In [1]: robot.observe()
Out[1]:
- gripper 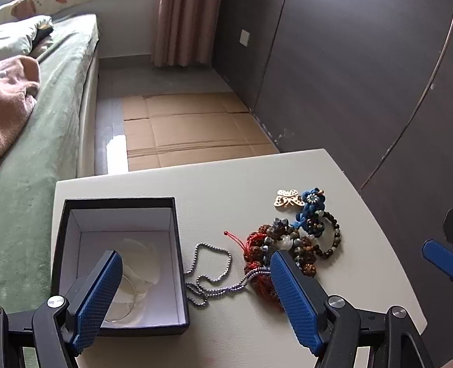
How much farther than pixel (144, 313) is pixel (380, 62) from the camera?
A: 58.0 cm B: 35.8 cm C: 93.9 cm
B

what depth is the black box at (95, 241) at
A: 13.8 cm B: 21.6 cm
B

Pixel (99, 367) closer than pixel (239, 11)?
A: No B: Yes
B

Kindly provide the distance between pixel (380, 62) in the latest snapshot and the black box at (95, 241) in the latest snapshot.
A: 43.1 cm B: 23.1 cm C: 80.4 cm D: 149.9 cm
C

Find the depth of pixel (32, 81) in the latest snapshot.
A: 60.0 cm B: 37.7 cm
B

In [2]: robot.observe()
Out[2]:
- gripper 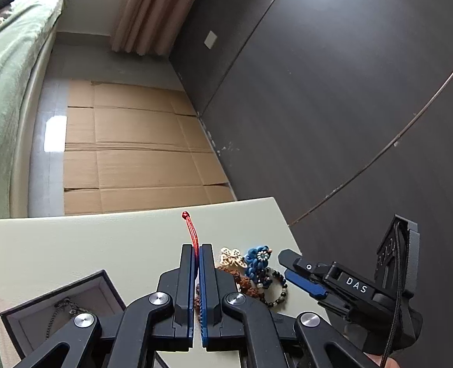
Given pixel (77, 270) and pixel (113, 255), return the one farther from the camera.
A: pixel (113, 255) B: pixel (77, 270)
A

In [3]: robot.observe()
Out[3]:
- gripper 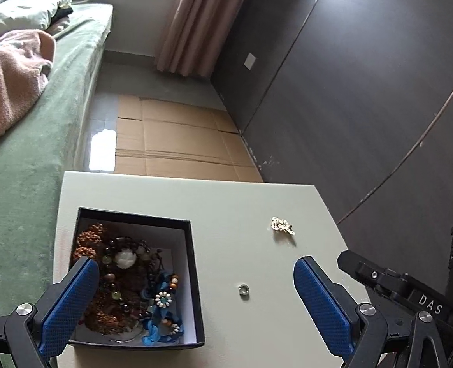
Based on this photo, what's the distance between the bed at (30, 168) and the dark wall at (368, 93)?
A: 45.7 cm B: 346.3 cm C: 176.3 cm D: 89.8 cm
D

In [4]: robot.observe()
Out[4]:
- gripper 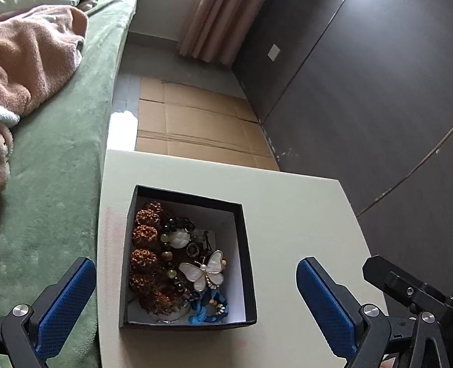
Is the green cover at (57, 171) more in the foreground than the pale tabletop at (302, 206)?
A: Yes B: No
A

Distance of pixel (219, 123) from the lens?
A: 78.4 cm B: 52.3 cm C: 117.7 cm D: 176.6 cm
C

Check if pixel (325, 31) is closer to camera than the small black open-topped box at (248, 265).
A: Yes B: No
B

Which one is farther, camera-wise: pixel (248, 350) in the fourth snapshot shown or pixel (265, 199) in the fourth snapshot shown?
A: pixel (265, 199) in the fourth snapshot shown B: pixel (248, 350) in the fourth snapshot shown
A

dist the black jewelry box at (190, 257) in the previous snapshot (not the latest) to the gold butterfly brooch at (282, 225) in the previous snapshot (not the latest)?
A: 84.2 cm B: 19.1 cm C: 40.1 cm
B

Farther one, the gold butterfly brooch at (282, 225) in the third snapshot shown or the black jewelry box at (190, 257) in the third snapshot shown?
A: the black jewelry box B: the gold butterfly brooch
B

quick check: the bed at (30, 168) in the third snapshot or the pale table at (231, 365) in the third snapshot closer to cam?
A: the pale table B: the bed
A

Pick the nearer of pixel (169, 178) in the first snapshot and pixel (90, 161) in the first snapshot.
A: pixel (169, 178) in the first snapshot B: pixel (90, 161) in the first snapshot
A

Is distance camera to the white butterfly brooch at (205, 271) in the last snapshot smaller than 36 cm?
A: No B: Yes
B

